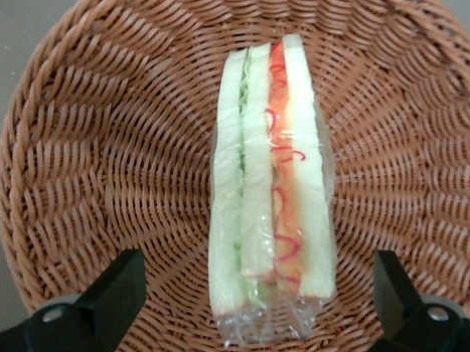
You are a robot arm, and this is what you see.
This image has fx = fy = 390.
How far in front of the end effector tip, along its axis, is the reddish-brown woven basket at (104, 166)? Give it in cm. The reddish-brown woven basket at (104, 166): 10.0 cm.
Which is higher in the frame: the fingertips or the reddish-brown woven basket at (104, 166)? In the frame, the reddish-brown woven basket at (104, 166) appears higher than the fingertips.
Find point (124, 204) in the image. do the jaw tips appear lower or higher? The jaw tips are lower in the image.
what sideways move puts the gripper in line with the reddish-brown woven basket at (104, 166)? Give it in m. 0.112 m to the left to line up with the reddish-brown woven basket at (104, 166).
